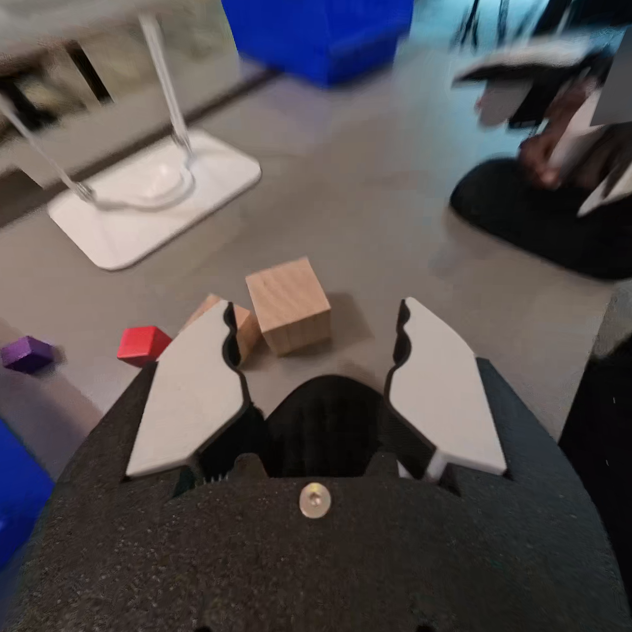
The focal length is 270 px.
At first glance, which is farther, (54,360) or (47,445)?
(54,360)

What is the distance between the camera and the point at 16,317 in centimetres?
25.2

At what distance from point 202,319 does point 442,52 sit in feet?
2.321

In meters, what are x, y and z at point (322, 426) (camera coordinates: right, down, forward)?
(0.004, 0.075, 0.179)

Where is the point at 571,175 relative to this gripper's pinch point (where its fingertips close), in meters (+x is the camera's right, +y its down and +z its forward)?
(0.239, -0.122, 0.103)

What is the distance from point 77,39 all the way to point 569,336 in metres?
0.445

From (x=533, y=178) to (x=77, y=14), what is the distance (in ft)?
1.274

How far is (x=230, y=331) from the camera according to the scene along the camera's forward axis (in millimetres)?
102

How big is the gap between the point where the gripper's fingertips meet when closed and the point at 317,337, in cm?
7.8

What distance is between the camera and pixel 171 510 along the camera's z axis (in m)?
0.049

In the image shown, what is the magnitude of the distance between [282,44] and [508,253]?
51.5 centimetres

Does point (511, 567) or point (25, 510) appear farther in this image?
point (25, 510)

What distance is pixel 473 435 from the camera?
64 millimetres

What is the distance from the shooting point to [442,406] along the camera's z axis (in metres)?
0.072

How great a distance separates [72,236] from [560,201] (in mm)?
520

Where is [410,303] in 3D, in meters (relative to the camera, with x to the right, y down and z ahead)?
(0.042, -0.005, 0.117)

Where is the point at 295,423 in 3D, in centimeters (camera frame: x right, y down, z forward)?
(-1.4, 7.3, 18.1)

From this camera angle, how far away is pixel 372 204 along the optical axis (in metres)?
0.307

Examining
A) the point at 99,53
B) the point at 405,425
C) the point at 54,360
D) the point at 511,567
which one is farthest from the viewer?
the point at 99,53

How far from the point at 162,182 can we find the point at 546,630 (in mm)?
419

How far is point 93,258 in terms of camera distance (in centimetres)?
28.0

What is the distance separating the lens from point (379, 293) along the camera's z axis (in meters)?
0.247

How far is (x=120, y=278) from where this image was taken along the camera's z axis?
0.885 feet

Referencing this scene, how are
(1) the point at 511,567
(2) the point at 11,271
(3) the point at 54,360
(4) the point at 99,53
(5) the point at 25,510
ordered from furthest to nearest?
(4) the point at 99,53 > (2) the point at 11,271 > (3) the point at 54,360 > (5) the point at 25,510 > (1) the point at 511,567

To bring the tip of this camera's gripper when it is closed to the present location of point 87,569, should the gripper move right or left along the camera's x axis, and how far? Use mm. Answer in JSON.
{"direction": "left", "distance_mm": 38}

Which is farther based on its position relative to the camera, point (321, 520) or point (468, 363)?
point (468, 363)

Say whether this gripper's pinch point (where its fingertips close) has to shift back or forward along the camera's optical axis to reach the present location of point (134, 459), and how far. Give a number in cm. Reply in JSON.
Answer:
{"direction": "back", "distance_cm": 8.4}
